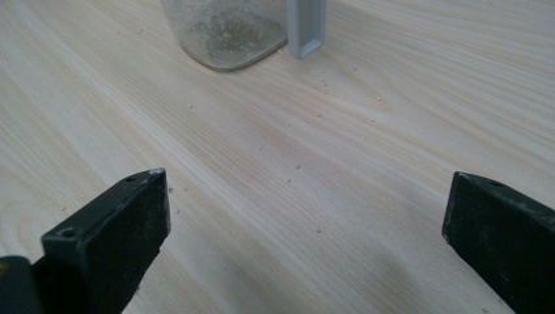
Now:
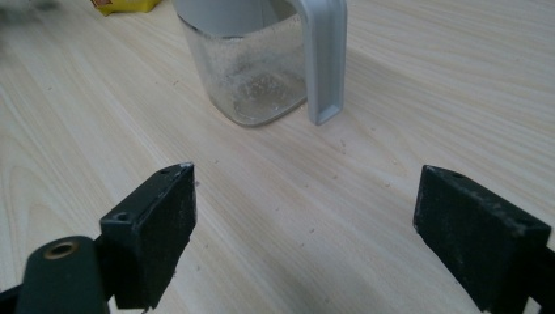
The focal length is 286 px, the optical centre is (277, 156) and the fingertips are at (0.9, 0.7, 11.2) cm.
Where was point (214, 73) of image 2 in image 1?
[183, 21]
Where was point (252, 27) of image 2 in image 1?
out of view
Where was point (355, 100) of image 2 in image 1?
[333, 42]
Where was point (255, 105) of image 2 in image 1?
[230, 48]
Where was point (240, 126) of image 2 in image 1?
[214, 71]
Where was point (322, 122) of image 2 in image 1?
[304, 56]
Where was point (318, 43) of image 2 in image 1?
out of view
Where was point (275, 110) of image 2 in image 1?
[252, 53]
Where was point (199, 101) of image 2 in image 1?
[168, 49]
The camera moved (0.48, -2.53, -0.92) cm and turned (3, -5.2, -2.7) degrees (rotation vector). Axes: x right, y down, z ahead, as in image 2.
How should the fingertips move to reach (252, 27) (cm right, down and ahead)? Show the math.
Match in image 1: out of view, so can't triangulate
Depth by eye ≈ 15.1 cm
Right of the camera = (x - centre x) * depth / focal length = (252 - 277) * 15.1 / 286 = -1.3 cm
Down from the camera = (y - centre y) * depth / focal length = (27 - 156) * 15.1 / 286 = -6.8 cm
From the fingertips = (right, down, depth) - fingertips = (-1.3, -6.8, 15.1) - (0.9, 0.7, 11.2) = (-2.2, -7.5, 3.9) cm
Would the fingertips close on that exact spot? no
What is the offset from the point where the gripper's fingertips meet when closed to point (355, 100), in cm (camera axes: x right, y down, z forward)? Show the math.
Match in image 1: (333, 42)
Lens distortion: small
With the camera's turn undone = (333, 42) rotated by (-3, 5.2, 2.7) degrees = (364, 60)
Parallax in y = 60 - 100 = -40 px
Pixels from centre = 60 - 156 = -96 px
Depth = (focal length * move down - pixels from centre * move ahead) / parallax = (286 * (-2.53) - (-96) * (-0.92)) / (-40) = (-723.58 - 88.32) / (-40) = -811.9 / (-40) = 20.3 cm
Right of the camera = (x - centre x) * depth / focal length = (355 - 277) * 20.3 / 286 = 5.5 cm
Down from the camera = (y - centre y) * depth / focal length = (100 - 156) * 20.3 / 286 = -4.0 cm
From the fingertips = (right, down, depth) - fingertips = (5.5, -4.0, 20.3) - (0.9, 0.7, 11.2) = (4.6, -4.7, 9.1) cm
Would the fingertips close on that exact spot? no
